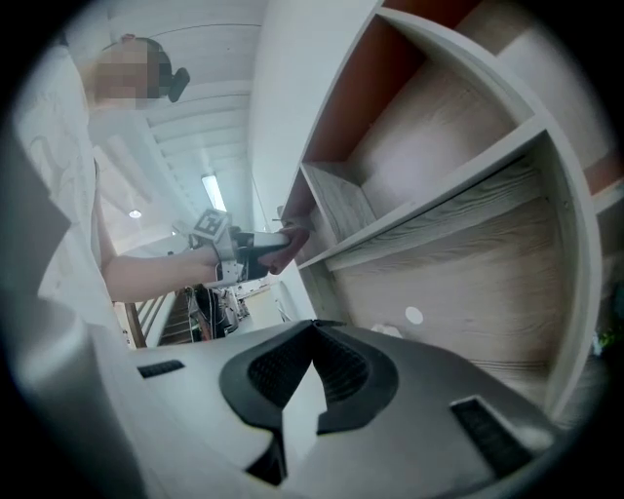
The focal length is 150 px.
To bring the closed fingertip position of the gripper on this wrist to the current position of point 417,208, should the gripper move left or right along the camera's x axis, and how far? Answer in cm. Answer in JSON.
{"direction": "right", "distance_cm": 11.7}

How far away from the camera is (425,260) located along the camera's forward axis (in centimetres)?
25.0

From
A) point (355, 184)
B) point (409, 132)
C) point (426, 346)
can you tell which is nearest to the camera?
point (426, 346)

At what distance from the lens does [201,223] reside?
0.241 m

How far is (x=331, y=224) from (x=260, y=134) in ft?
4.155

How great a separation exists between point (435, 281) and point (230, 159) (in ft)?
8.365

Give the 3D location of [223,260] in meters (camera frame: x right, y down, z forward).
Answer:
(-0.161, 0.027, 0.245)

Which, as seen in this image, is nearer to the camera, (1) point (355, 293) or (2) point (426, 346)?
(2) point (426, 346)

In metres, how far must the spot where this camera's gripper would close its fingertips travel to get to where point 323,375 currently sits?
0.049

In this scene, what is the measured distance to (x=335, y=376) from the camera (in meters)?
0.074

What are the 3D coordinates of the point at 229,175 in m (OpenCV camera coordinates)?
(-1.357, -1.158, 2.111)

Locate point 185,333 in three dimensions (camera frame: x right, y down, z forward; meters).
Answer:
(-2.874, 2.011, 2.434)

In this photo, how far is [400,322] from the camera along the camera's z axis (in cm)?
34.0

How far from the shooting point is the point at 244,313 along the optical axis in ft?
13.992

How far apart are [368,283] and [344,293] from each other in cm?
15.9

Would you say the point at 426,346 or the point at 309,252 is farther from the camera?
the point at 309,252

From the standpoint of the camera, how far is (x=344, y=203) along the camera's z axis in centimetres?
31.7

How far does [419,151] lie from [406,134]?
0.145 feet

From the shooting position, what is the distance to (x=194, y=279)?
223 mm

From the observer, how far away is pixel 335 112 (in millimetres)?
205

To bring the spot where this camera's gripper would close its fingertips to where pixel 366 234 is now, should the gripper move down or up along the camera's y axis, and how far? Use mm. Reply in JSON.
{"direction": "up", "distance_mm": 70}

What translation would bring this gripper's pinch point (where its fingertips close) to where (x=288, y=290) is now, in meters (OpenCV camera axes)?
(-0.264, 0.465, 1.524)

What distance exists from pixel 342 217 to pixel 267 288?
1.308m

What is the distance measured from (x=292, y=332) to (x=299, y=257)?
1.601 feet

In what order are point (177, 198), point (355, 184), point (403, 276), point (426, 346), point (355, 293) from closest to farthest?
point (426, 346), point (403, 276), point (355, 184), point (355, 293), point (177, 198)

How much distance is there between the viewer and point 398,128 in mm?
212

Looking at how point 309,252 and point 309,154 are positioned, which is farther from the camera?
point 309,252
